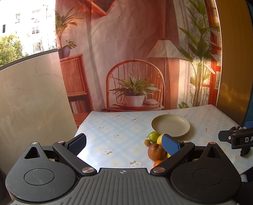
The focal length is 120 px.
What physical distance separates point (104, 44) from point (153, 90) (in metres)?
0.450

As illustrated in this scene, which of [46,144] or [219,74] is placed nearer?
[219,74]

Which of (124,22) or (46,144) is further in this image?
(46,144)

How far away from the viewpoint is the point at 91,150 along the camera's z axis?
46.9 centimetres

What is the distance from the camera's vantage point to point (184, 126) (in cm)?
54.1

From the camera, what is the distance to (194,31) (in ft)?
2.051

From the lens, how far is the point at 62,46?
0.704m

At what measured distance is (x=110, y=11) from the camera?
607mm

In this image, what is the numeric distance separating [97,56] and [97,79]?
15.9 cm

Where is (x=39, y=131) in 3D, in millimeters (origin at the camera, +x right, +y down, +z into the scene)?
(-788, 263, 860)

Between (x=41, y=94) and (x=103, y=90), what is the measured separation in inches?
21.96

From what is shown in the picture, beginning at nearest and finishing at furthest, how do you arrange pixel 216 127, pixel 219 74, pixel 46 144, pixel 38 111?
pixel 216 127 → pixel 219 74 → pixel 38 111 → pixel 46 144

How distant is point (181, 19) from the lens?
59.4cm

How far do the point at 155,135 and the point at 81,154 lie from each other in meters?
0.318

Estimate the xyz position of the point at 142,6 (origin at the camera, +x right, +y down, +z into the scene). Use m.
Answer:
(0.105, -0.617, 0.580)

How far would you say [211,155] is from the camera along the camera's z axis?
2.97 inches

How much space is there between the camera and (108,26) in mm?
654
